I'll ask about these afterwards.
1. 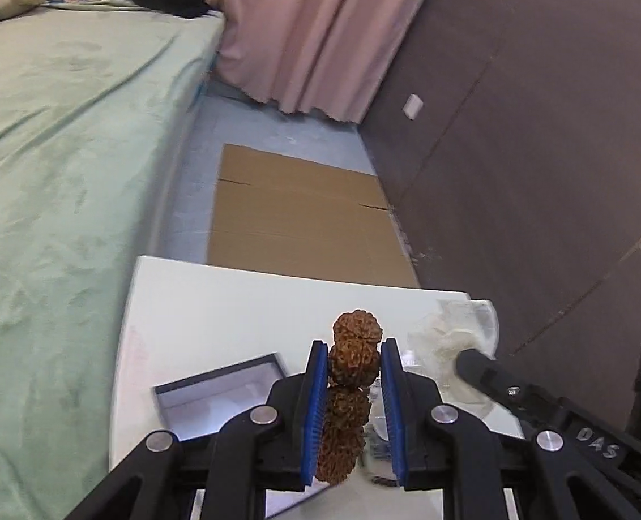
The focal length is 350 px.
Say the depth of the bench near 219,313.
339 millimetres.
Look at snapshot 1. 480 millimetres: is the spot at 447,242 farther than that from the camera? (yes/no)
Yes.
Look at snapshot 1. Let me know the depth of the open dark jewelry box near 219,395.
245 millimetres.
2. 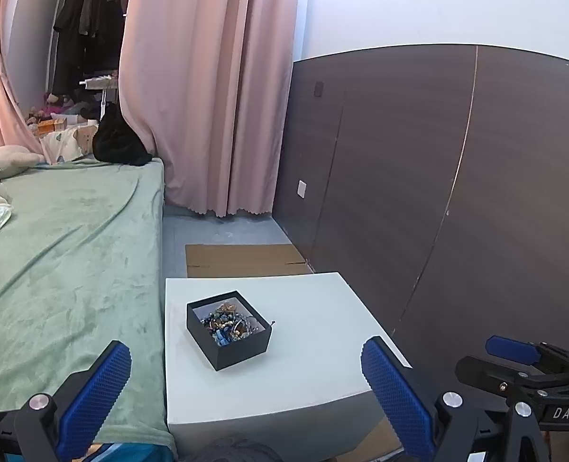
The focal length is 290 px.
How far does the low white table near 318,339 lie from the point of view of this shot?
533 millimetres.
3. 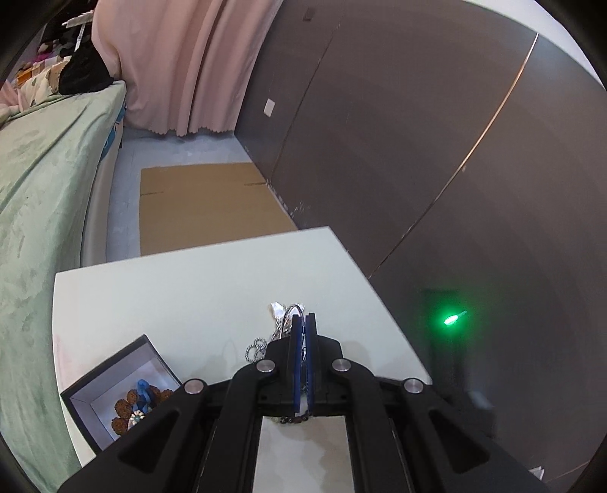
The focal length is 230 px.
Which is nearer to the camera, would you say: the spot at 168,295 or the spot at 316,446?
The spot at 316,446.
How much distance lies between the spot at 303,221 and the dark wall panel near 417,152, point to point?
595 millimetres.
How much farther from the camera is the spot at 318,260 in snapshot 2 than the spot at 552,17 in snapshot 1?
942 millimetres.
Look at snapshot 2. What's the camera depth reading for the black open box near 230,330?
465 millimetres.
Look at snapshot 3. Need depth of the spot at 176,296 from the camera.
234 millimetres.
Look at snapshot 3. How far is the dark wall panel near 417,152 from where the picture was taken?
550 millimetres.
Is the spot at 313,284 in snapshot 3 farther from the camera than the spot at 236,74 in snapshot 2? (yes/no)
No.
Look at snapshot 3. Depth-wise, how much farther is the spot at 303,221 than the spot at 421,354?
389 millimetres.
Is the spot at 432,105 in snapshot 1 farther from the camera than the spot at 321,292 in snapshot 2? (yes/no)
Yes.
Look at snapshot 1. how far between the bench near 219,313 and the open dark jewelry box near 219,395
108 millimetres.
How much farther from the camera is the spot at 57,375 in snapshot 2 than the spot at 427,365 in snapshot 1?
129 millimetres.
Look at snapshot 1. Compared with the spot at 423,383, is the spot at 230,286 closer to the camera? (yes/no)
No.
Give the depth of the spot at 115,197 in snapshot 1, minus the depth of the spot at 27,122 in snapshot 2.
-1030 millimetres.
